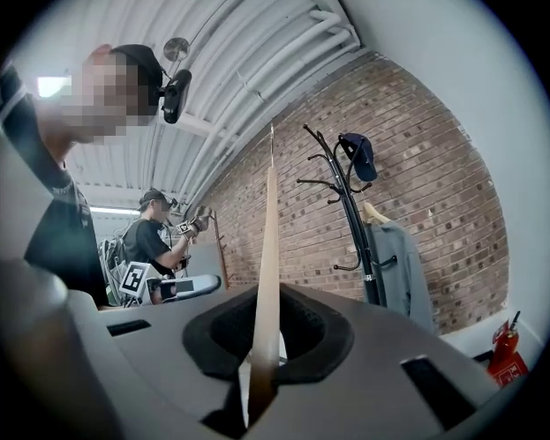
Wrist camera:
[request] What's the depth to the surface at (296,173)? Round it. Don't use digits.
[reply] One hundred seven centimetres
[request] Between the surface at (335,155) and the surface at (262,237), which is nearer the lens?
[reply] The surface at (335,155)
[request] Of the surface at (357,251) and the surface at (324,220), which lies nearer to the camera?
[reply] The surface at (357,251)
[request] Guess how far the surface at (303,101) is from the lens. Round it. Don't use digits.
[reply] One hundred one centimetres
